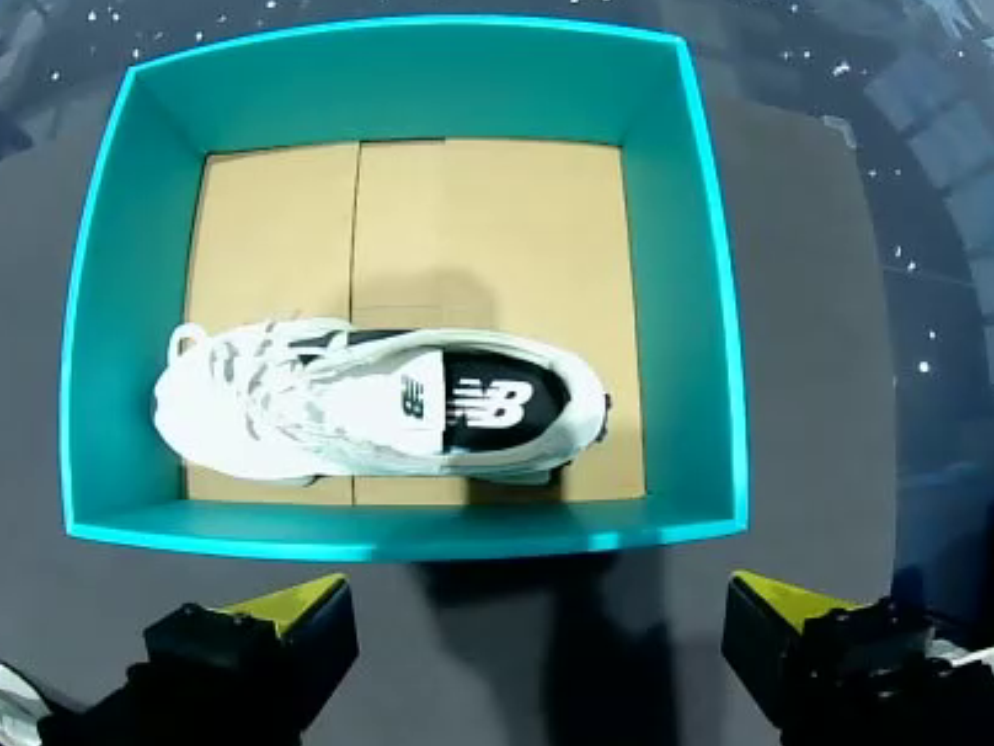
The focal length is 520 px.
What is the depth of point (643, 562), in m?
0.38
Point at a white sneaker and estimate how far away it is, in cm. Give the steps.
Position in the image: (372, 402)
Edge pixels: (381, 331), (381, 476)
Size in the image = 476 - 331 = 145 px
True size ≈ 7.6 cm
Distance from the camera = focal length · true size / size in the image = 520 · 7.6 / 145 = 27.3 cm
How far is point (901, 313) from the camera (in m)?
1.04
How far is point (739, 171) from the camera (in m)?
0.42
